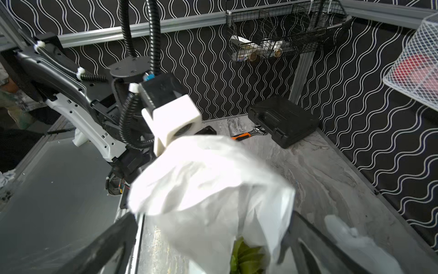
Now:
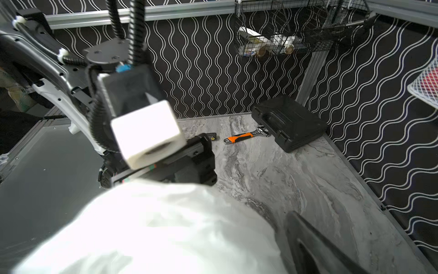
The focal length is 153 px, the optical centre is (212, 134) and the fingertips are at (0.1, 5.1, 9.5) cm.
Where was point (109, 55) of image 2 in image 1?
[128, 70]
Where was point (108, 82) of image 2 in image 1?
[146, 85]
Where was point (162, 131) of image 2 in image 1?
[186, 115]
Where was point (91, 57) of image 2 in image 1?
[114, 73]
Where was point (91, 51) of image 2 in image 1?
[112, 68]
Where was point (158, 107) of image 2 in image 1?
[183, 99]
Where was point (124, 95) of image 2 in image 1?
[159, 93]
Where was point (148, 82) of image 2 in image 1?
[173, 83]
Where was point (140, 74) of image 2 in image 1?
[168, 77]
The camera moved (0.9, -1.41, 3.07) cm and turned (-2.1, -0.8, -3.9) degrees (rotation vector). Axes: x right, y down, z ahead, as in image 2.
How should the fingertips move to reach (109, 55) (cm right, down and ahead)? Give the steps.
Match in image 1: (128, 70)
Lens distortion: small
Without the rotation = (128, 70) rotated by (2.1, 0.8, 3.9) degrees = (134, 58)
Disparity in x = 134 − 109 = 25 px
Pixels from centre = 134 − 212 = -78 px
Depth = (focal length × move right − pixels from centre × move ahead) ÷ disparity = (153 × 0.9 − (-78) × 3.07) ÷ 25 = (137.7 − (-239.46)) ÷ 25 = 377.16 ÷ 25 = 15.1 cm
Right of the camera ≈ -10.2 cm
Down from the camera ≈ -7.3 cm
From the fingertips = (right, down, depth) − fingertips = (-10.2, -7.3, 15.1) − (0.1, 5.1, 9.5) = (-10.3, -12.4, 5.6) cm
Would closing now pinch that exact spot? no
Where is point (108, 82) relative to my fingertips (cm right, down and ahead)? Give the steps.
Match in image 1: (146, 85)
Lens distortion: small
Without the rotation = (146, 85) rotated by (2.1, 0.8, 3.9) degrees = (151, 75)
Disparity in x = 151 − 108 = 43 px
Pixels from centre = 151 − 212 = -61 px
Depth = (focal length × move right − pixels from centre × move ahead) ÷ disparity = (153 × 0.9 − (-61) × 3.07) ÷ 43 = (137.7 − (-187.27)) ÷ 43 = 324.97 ÷ 43 = 7.6 cm
Right of the camera ≈ -5.2 cm
Down from the camera ≈ -2.4 cm
From the fingertips = (right, down, depth) − fingertips = (-5.2, -2.4, 7.6) − (0.1, 5.1, 9.5) = (-5.3, -7.5, -1.9) cm
Would closing now pinch that exact spot? no
